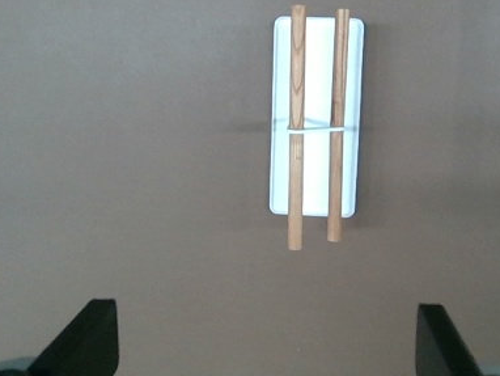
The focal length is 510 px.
alignment move for the sticks seen at (x=296, y=122)?
a) right 0.2 inches / up 2.0 inches b) right 0.2 inches / down 2.0 inches
a

Depth to the sticks seen at (x=296, y=122), please.
a) 13.0 inches b) 29.3 inches c) 19.5 inches
c

